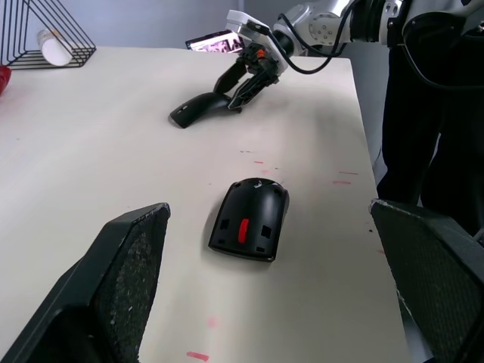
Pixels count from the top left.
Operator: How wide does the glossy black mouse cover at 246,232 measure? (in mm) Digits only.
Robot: 55
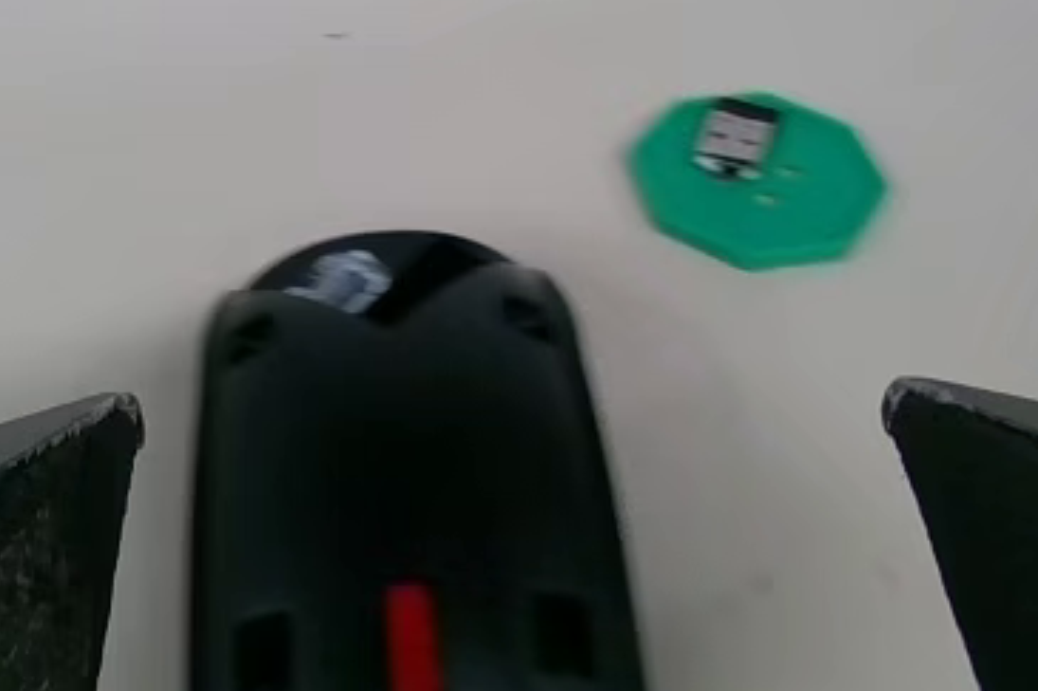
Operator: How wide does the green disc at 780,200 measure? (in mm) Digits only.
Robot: 45
